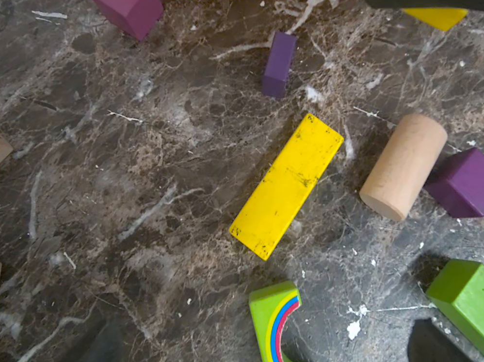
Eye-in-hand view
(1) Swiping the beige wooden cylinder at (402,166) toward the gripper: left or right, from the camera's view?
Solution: left
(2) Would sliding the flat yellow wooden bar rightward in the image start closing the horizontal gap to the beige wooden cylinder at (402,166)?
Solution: yes
